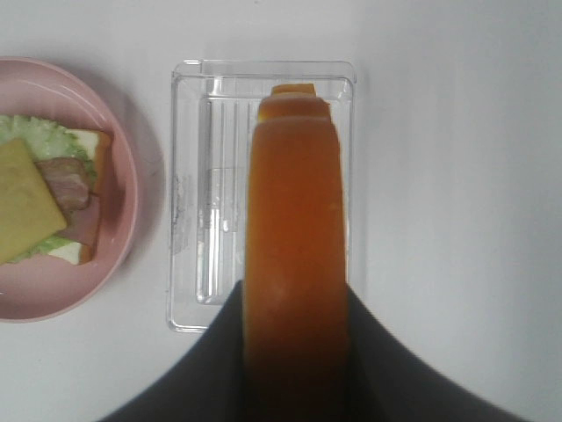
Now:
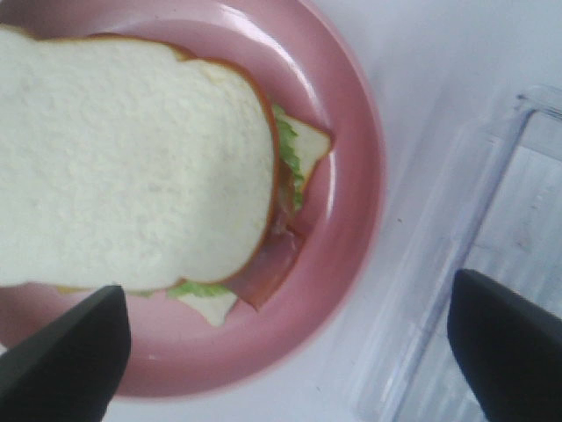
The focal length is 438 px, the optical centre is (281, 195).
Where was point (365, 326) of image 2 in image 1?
[181, 240]
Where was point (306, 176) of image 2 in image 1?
[94, 159]
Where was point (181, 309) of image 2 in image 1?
[64, 263]
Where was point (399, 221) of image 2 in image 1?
[177, 168]
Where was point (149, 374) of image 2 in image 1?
[49, 304]
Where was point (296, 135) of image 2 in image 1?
[77, 138]
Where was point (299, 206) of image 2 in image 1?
[95, 178]
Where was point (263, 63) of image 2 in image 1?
[59, 105]
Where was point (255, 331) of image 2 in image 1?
[106, 262]
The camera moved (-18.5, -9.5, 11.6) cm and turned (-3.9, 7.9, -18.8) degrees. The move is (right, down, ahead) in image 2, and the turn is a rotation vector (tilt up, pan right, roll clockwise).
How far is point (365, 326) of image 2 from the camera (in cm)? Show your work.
In image 1: (181, 240)
Lens distortion: small
With the camera's turn undone = (181, 240) rotated by (3.9, -7.9, 18.8) degrees = (112, 166)
Parallax in x = 112 - 365 = -253 px
Pixels from centre = 112 - 281 = -169 px
Depth = (focal length * move right - pixels from centre * move ahead) / parallax = (438 * (-18.5) - (-169) * 11.6) / (-253) = (-8103 - (-1960.4)) / (-253) = -6142.6 / (-253) = 24.3 cm
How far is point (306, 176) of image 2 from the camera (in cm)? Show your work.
In image 1: (94, 159)
Lens distortion: small
With the camera's turn undone = (94, 159) rotated by (3.9, -7.9, 18.8) degrees = (45, 52)
Parallax in x = 45 - 306 = -261 px
Pixels from centre = 45 - 281 = -236 px
Depth = (focal length * move right - pixels from centre * move ahead) / parallax = (438 * (-18.5) - (-236) * 11.6) / (-261) = (-8103 - (-2737.6)) / (-261) = -5365.4 / (-261) = 20.6 cm
